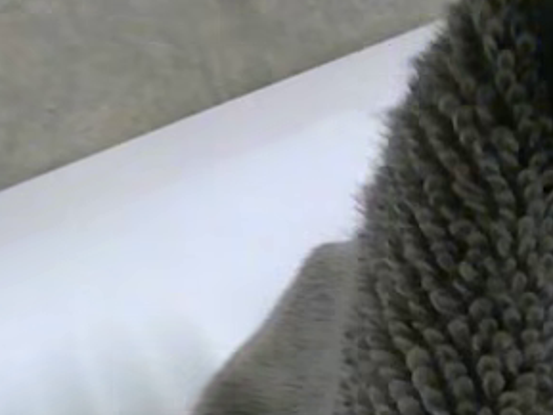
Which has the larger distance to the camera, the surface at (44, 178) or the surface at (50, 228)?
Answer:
surface at (44, 178)
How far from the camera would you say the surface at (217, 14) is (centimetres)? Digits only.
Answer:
68.8
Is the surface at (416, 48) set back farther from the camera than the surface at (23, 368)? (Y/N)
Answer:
Y
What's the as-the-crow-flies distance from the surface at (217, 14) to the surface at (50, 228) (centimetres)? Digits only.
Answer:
27.9
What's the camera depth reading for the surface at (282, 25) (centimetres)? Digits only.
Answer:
71.6
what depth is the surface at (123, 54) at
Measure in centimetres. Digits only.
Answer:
66.4
